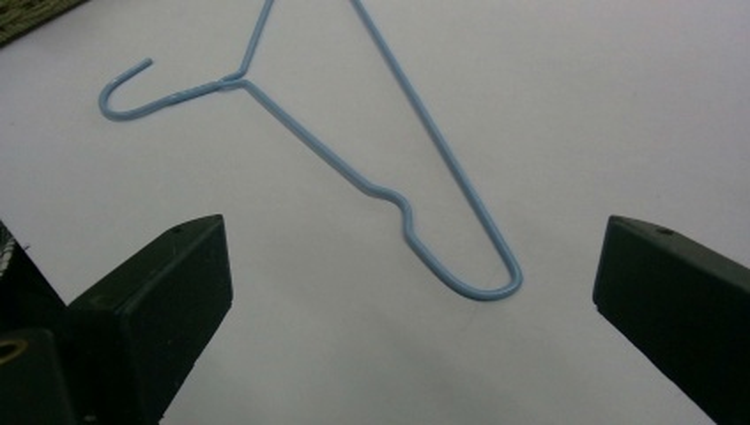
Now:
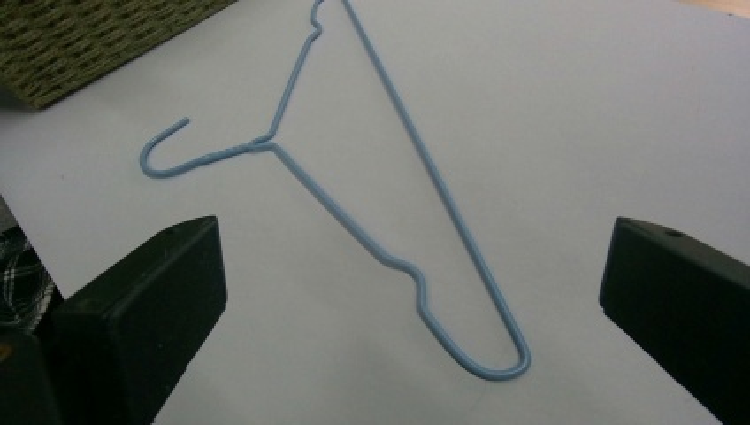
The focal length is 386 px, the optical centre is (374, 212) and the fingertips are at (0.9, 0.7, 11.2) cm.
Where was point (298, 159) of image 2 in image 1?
[273, 95]
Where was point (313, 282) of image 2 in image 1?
[294, 215]
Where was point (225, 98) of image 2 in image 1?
[190, 37]
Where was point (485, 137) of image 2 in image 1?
[470, 67]
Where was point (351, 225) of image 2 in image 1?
[331, 158]
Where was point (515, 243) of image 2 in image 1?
[504, 168]
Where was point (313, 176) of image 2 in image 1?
[290, 111]
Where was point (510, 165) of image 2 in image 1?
[497, 94]
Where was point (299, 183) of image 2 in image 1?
[275, 119]
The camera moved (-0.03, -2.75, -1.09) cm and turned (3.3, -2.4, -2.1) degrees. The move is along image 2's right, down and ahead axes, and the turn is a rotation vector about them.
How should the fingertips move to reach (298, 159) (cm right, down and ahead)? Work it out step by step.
In image 1: (273, 95)
Lens distortion: small
With the camera's turn undone = (273, 95) rotated by (-3.3, 2.4, 2.1) degrees = (295, 117)
Shift in y = 117 - 159 = -42 px
Pixels from centre = 117 - 212 = -95 px
Depth = (focal length * move down - pixels from centre * move ahead) / shift = (386 * (-2.75) - (-95) * (-1.09)) / (-42) = (-1061.5 - 103.55) / (-42) = -1165.05 / (-42) = 27.7 cm
Right of the camera = (x - centre x) * depth / focal length = (298 - 374) * 27.7 / 386 = -5.5 cm
Down from the camera = (y - centre y) * depth / focal length = (159 - 212) * 27.7 / 386 = -3.8 cm
Offset = (right, down, depth) - fingertips = (-5.5, -3.8, 27.7) - (0.9, 0.7, 11.2) = (-6.4, -4.5, 16.5) cm
Between the fingers? no
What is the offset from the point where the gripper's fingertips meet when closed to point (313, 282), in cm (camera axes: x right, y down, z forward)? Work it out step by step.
In image 1: (294, 215)
Lens distortion: small
With the camera's turn undone = (294, 215) rotated by (-3.3, 2.4, 2.1) degrees = (310, 235)
Shift in y = 235 - 282 = -47 px
Pixels from centre = 235 - 212 = 23 px
Depth = (focal length * move down - pixels from centre * move ahead) / shift = (386 * (-2.75) - 23 * (-1.09)) / (-47) = (-1061.5 - (-25.07)) / (-47) = -1036.43 / (-47) = 22.1 cm
Right of the camera = (x - centre x) * depth / focal length = (313 - 374) * 22.1 / 386 = -3.5 cm
Down from the camera = (y - centre y) * depth / focal length = (282 - 212) * 22.1 / 386 = 4.0 cm
Offset = (right, down, depth) - fingertips = (-3.5, 4.0, 22.1) - (0.9, 0.7, 11.2) = (-4.4, 3.3, 10.9) cm
Between the fingers? no
